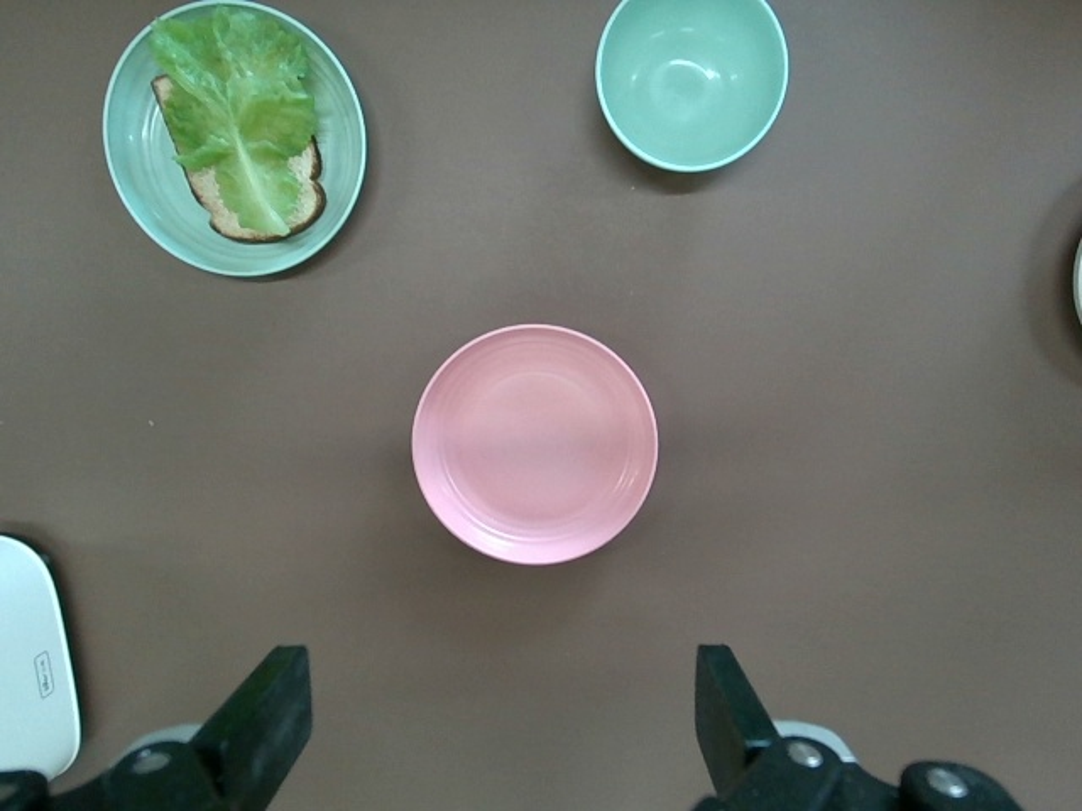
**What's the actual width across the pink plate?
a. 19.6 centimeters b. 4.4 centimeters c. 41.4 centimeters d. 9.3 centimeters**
a.

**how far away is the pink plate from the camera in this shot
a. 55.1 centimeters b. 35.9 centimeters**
a.

